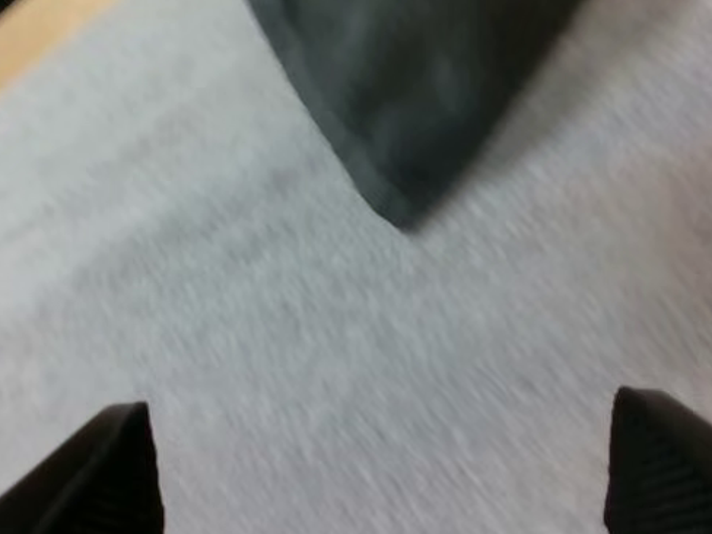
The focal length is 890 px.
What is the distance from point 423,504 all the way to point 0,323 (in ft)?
0.565

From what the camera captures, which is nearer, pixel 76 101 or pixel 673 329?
pixel 673 329

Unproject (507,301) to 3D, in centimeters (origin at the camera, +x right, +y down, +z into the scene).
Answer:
(3.5, 0.8, 20.9)

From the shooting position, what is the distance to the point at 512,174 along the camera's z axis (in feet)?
0.721

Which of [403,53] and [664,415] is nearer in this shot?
[664,415]

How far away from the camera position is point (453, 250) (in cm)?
22.1

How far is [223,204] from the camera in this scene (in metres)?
0.255

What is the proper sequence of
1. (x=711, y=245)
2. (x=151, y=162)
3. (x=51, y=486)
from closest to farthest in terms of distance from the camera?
(x=51, y=486)
(x=711, y=245)
(x=151, y=162)

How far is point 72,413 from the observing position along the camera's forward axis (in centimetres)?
28.2

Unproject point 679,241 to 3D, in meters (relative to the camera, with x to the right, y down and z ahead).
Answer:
(0.068, -0.005, 0.189)

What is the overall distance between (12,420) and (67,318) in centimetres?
4.4

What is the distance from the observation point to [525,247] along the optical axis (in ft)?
0.694

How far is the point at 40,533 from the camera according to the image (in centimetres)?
7.9

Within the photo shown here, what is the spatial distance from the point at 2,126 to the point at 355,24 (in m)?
0.145

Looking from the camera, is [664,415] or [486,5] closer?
[664,415]

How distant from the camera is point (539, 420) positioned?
0.640ft

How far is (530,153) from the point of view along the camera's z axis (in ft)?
0.717

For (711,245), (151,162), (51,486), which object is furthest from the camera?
(151,162)

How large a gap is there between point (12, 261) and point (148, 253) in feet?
0.215

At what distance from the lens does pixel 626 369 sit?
190mm

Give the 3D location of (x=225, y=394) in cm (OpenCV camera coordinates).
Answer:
(-3.6, 3.5, 24.6)

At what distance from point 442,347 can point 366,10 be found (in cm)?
9.1

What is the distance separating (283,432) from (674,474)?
147 mm
